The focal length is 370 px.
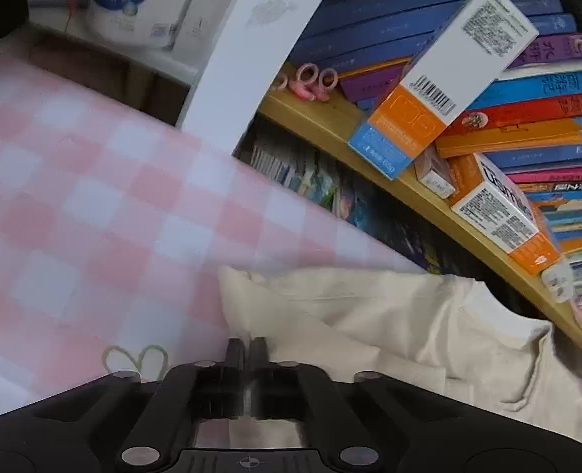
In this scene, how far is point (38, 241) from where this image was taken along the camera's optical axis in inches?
5.41

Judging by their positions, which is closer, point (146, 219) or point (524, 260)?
point (146, 219)

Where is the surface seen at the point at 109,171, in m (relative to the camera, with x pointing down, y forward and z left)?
(-0.036, 0.179, 0.095)

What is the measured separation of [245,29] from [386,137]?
0.11 m

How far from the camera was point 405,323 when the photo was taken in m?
0.22

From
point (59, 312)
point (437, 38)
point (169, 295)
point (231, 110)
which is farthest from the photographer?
point (231, 110)

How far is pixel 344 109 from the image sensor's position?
273 mm

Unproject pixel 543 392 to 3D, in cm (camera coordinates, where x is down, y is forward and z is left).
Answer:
(14.5, 28.0, -25.3)

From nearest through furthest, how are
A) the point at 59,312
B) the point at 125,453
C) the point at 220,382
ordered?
1. the point at 125,453
2. the point at 220,382
3. the point at 59,312

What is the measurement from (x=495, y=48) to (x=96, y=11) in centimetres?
28.2

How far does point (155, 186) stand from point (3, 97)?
4.72 inches

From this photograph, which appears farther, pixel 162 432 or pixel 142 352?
pixel 142 352

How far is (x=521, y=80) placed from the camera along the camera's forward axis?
24.4 centimetres

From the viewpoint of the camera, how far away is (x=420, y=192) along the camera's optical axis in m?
0.26

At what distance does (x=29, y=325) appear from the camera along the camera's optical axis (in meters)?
0.12

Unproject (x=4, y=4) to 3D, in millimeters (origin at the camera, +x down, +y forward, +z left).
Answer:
(-177, 171, 201)

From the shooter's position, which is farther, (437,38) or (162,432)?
(437,38)

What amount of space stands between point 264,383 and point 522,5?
31.1 centimetres

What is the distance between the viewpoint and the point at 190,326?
0.15 metres

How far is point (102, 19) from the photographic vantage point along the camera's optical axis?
0.23 meters

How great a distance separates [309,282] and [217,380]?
4.07 inches

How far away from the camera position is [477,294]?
10.30 inches

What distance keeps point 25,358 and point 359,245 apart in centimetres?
20.6
